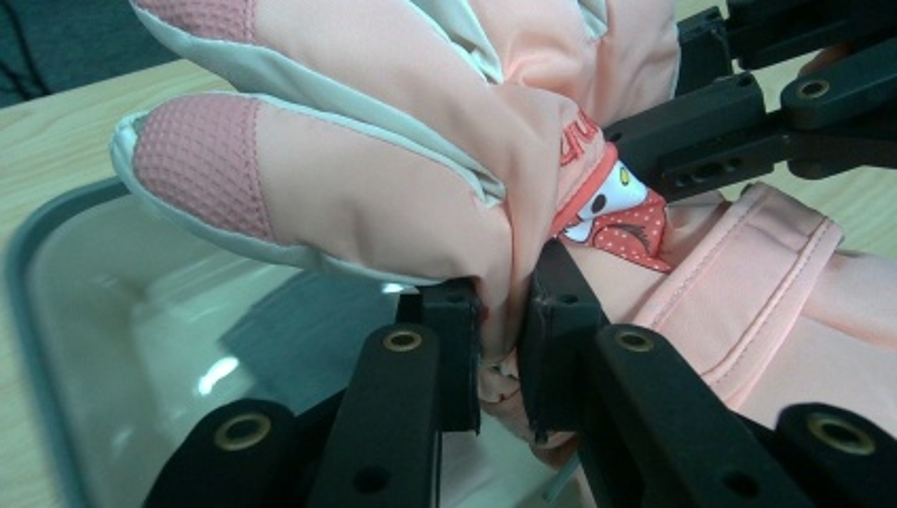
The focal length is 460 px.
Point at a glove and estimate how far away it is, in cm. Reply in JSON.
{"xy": [400, 155], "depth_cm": 7.4}
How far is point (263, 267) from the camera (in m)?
0.29
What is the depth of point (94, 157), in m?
0.32
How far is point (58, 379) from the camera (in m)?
0.18
